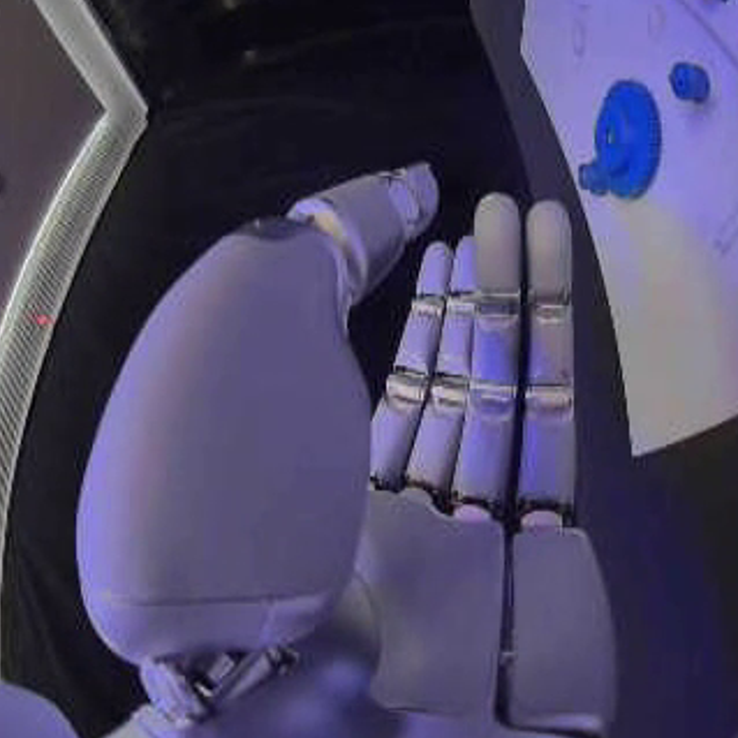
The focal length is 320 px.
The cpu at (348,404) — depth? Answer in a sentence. I don't see the cpu anywhere in the frame.
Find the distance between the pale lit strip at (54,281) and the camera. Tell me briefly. 0.874 metres.
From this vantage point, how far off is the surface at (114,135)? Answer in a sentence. The depth is 1.027 metres.
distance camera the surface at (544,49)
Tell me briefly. Somewhere near 0.238 metres.
